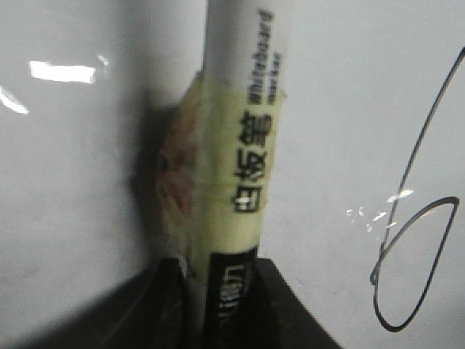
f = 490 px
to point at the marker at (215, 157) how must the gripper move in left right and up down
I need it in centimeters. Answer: Left 0.0 centimetres and up 4.3 centimetres
